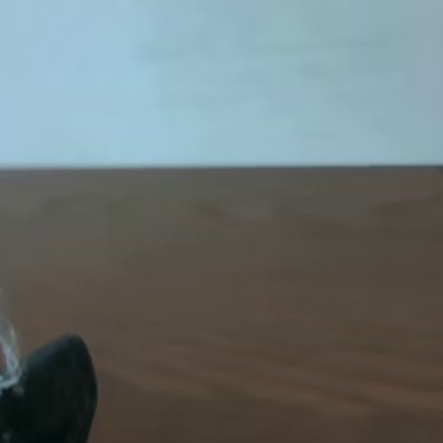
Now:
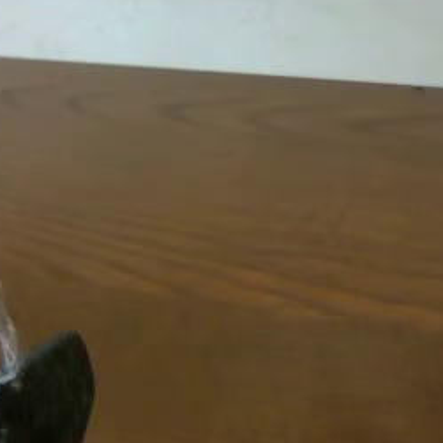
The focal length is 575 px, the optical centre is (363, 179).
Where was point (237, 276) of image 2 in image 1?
[276, 371]
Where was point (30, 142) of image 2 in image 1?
[80, 248]
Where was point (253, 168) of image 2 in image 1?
[287, 260]
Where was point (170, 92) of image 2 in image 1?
[207, 190]
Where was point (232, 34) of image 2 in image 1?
[262, 130]
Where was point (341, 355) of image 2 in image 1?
out of view
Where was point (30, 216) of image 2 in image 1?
[82, 322]
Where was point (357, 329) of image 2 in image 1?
[394, 419]
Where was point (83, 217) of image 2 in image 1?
[130, 321]
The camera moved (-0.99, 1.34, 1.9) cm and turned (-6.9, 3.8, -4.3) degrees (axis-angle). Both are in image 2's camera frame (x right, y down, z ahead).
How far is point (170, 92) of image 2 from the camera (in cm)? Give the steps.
Match in image 1: (207, 190)
Lens distortion: small
With the camera's turn undone = (207, 190) rotated by (6.9, -3.8, 4.3) degrees = (166, 107)
Parallax in y = 107 − 92 = 15 px
Pixels from centre = 107 − 179 = -72 px
Depth = (focal length × move down − pixels from centre × move ahead) ÷ parallax = (575 × 1.34 − (-72) × 1.9) ÷ 15 = (770.5 − (-136.8)) ÷ 15 = 907.3 ÷ 15 = 60.5 cm
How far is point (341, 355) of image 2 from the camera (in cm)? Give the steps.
Match in image 1: out of view, so can't triangulate
Depth by eye ≈ 31.1 cm
